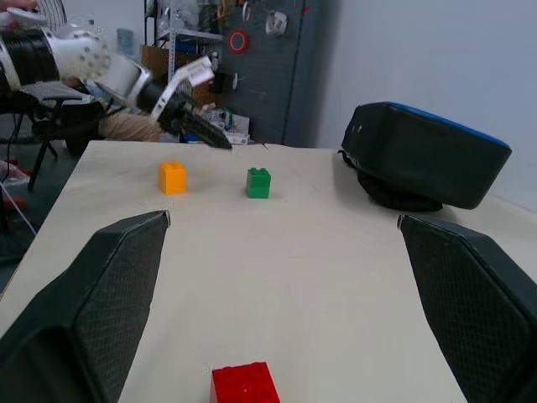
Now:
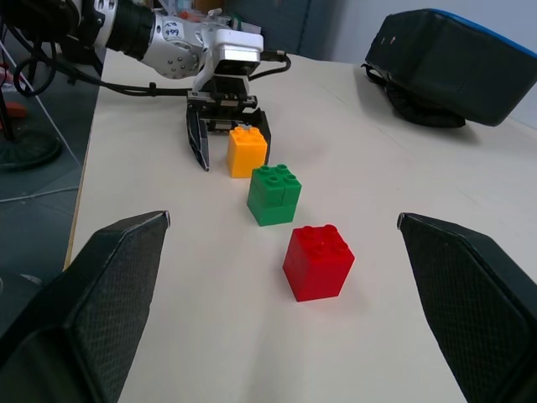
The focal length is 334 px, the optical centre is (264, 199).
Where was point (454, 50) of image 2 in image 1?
[416, 138]
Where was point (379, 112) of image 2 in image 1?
[354, 197]
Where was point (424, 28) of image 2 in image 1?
[384, 119]
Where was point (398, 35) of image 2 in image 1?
[364, 124]
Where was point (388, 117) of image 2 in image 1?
[362, 203]
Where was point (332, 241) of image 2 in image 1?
[258, 383]
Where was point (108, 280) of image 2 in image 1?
on the gripper
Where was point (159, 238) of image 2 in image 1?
on the gripper
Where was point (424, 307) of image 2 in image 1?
on the gripper
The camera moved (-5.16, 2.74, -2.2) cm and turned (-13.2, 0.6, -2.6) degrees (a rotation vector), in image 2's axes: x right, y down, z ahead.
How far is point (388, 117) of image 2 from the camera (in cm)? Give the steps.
Same point in image 1: (362, 203)
Lens distortion: small
Corrected for the turn = (362, 203) rotated by (13.2, -0.6, 2.6) degrees = (362, 130)
Shift in x = 362 - 388 = -26 px
Pixels from centre = 362 - 264 = 98 px
Depth = (focal length × move right - pixels from centre × move ahead) / shift = (334 × (-5.16) - 98 × (-2.2)) / (-26) = (-1723.44 - (-215.6)) / (-26) = -1507.84 / (-26) = 58.0 cm
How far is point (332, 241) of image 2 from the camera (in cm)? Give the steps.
Same point in image 1: (258, 383)
Lens distortion: small
Corrected for the turn = (258, 383) rotated by (13.2, -0.6, 2.6) degrees = (249, 292)
Shift in x = 249 - 332 = -83 px
Pixels from centre = 249 - 264 = -15 px
Depth = (focal length × move right - pixels from centre × move ahead) / shift = (334 × (-5.16) - (-15) × (-2.2)) / (-83) = (-1723.44 - 33) / (-83) = -1756.44 / (-83) = 21.2 cm
